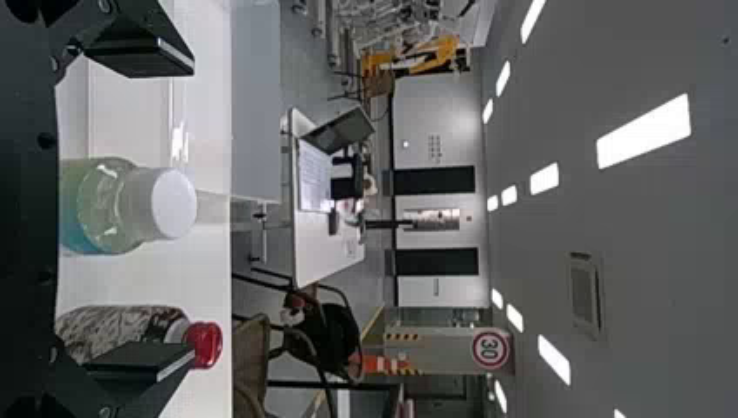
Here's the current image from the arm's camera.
Query: Please determine whether the point at (291,141) is closer to the camera than the point at (691,112). Answer yes or no.
Result: Yes.
Query: Say the depth of the point at (345,335). Use feet. Number only.
Result: 5.6
Query: The point at (576,63) — depth? Use feet. Number only.
Result: 12.3
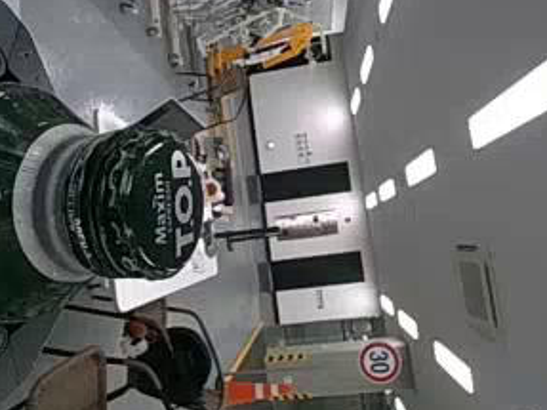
Query: Please determine whether the point at (90,391) is closer to the camera than the point at (113,33). Answer yes or no.
Result: Yes.
Query: Say the depth of the point at (515,321). Use feet. Number only.
Result: 10.5
Query: The point at (126,10) — depth? Use feet. Number only.
Result: 10.5
